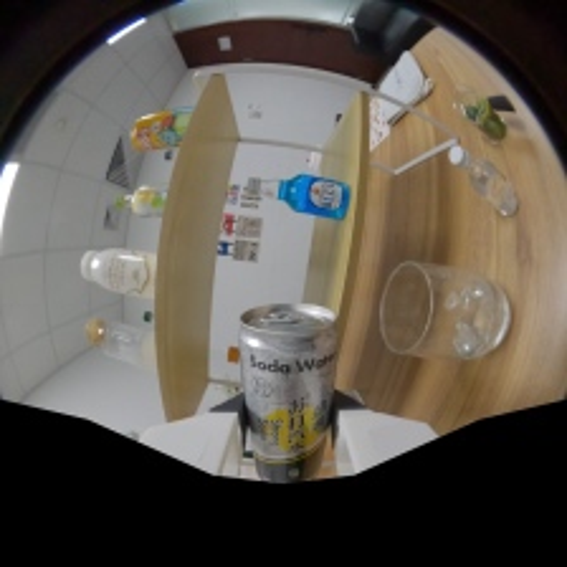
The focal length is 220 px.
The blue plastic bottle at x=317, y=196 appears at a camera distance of 19.1 cm.
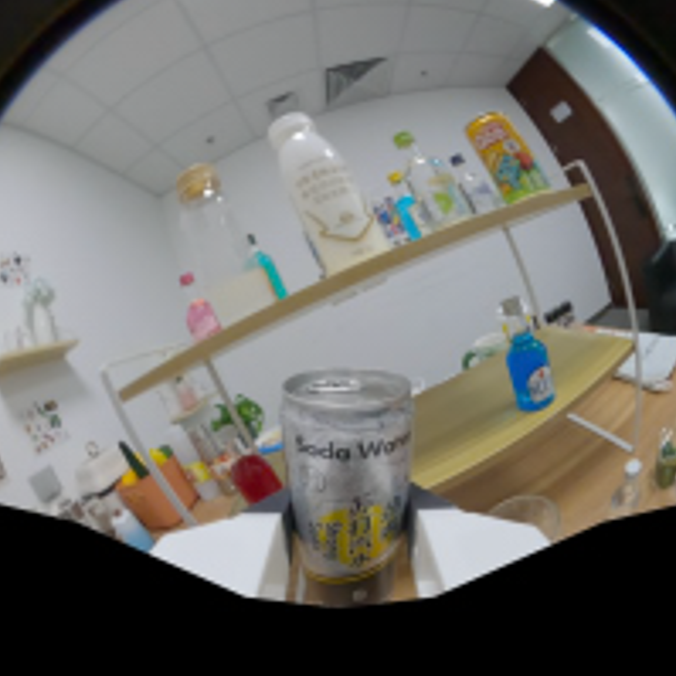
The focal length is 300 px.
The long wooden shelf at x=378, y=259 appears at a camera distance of 18.0 cm.
